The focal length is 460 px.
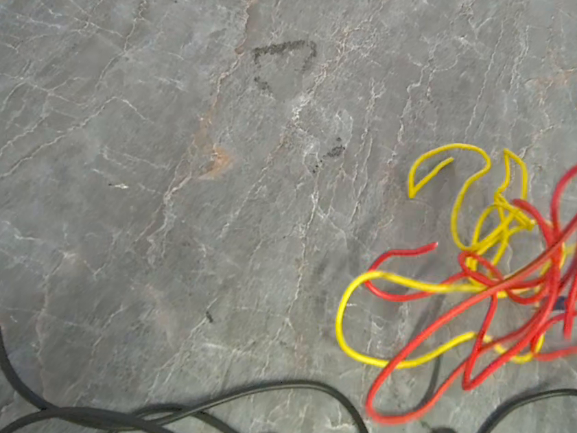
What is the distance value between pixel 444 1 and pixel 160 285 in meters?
0.264

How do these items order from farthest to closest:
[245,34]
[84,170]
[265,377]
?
[245,34] → [84,170] → [265,377]

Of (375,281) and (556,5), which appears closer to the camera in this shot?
(375,281)

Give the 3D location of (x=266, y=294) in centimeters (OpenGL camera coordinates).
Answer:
(-0.9, -3.5, -23.1)

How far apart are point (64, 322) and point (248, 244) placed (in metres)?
0.085

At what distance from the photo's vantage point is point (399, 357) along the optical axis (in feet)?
0.742

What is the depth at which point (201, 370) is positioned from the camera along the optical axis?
0.216 meters

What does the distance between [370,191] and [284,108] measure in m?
0.067

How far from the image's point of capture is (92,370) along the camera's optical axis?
8.33 inches

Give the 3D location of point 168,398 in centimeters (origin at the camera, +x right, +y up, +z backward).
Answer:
(-5.0, -7.3, -21.1)

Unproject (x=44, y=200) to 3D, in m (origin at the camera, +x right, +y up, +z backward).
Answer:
(-0.112, 0.008, -0.233)

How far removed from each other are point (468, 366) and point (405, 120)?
0.454ft

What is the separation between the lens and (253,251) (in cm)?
23.8

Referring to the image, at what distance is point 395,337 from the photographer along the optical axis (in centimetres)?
23.2

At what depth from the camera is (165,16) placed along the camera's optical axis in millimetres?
279

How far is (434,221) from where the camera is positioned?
25.7 centimetres

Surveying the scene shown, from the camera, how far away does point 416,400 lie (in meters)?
0.223

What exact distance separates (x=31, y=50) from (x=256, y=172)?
0.431 feet

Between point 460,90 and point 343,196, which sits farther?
point 460,90

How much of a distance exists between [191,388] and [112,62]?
6.55 inches

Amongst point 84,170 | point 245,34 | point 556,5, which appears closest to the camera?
point 84,170

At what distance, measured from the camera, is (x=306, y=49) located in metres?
0.286
